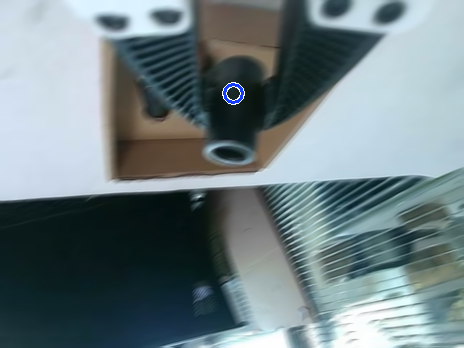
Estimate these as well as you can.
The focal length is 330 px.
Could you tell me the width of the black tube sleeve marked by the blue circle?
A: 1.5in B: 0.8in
B
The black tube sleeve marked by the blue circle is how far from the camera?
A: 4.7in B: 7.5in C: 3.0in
A
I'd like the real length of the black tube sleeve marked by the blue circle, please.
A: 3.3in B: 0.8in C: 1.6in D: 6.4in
C
